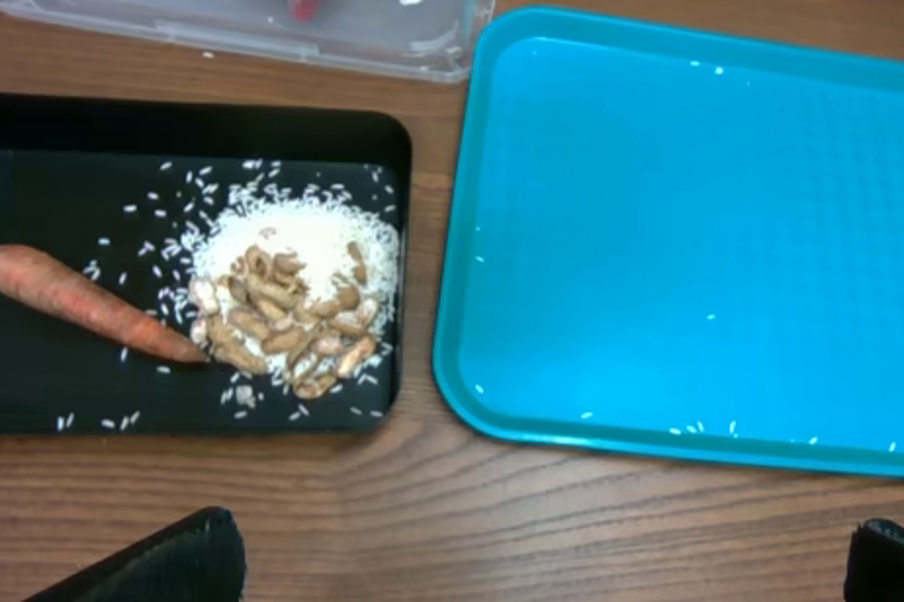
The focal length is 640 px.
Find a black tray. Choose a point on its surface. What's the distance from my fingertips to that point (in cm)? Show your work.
Where the fingertips would meet: pixel (540, 543), depth ≈ 9.5 cm
Black tray: pixel (18, 368), depth ≈ 32.9 cm
Ahead = object depth - fingertip depth = 32.9 - 9.5 = 23.4 cm
Right of the fingertips ≈ -27.5 cm
Down from the fingertips ≈ -0.8 cm
Distance = √(ahead² + right² + down²) = √(23.4² + (-27.5)² + (-0.8)²) = 36.1 cm
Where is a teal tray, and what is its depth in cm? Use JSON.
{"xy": [762, 280], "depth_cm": 40.3}
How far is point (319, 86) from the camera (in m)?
0.412
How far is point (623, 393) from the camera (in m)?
0.367
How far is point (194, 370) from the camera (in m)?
0.339
